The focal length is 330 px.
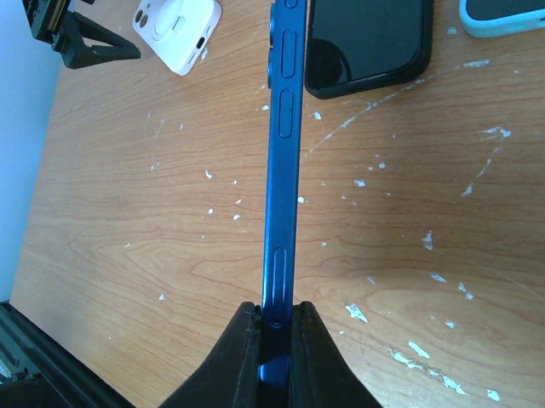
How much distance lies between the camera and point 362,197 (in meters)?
0.188

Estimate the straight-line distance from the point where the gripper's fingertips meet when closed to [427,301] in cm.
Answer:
9.7

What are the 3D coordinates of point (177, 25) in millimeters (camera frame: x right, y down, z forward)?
(-93, -174, 326)

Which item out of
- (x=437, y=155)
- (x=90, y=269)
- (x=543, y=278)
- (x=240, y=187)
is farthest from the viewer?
(x=90, y=269)

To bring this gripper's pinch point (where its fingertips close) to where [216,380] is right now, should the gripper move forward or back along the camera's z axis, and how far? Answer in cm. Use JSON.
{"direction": "back", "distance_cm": 4.0}

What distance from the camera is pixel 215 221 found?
0.854 ft

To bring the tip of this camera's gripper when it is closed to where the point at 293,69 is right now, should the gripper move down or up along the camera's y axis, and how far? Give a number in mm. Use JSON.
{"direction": "up", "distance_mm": 64}

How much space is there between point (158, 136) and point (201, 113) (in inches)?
2.60

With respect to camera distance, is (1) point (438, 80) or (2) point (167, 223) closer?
(1) point (438, 80)

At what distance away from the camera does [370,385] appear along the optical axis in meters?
0.168

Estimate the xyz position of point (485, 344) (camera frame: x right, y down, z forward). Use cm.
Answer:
(9.1, 6.1, 14.1)

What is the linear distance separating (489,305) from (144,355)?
0.268 m

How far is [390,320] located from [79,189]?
0.425m

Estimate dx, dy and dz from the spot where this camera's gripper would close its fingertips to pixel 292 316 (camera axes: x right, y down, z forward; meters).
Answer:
(0.004, -0.003, -0.010)

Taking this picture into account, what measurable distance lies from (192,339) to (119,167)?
0.728 feet

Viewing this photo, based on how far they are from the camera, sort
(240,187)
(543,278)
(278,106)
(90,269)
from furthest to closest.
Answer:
1. (90,269)
2. (240,187)
3. (543,278)
4. (278,106)

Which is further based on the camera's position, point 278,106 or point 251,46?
point 251,46

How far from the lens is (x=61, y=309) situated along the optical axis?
0.412 m

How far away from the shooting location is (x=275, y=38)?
0.078 meters

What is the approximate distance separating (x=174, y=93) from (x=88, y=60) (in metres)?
0.080

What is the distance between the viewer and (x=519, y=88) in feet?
0.489

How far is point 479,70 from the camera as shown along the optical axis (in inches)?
6.32

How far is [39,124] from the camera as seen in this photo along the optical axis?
63.2 cm

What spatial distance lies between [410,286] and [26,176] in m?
0.706

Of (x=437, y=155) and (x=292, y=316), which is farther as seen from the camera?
(x=437, y=155)

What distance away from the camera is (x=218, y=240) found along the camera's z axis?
25.5 cm

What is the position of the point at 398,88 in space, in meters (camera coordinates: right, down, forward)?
(0.070, -0.064, 0.185)
